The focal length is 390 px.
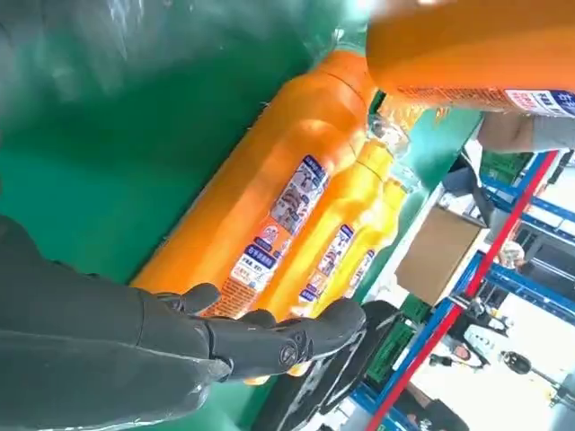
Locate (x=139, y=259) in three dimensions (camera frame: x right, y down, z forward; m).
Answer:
(-0.118, 0.035, 0.303)

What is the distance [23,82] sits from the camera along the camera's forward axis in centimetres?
17.5

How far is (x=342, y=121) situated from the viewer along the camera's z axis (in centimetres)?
29.6

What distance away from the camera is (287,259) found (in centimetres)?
37.6

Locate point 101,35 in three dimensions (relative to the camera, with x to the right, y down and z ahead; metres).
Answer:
(-0.095, -0.092, 0.192)

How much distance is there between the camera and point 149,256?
310 millimetres

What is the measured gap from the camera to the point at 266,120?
0.29 m

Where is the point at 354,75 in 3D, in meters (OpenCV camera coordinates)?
(0.051, -0.108, 0.304)

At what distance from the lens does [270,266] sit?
30.0 cm

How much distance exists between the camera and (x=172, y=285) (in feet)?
0.86

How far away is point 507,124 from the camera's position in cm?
95.3

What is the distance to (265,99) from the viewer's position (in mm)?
323
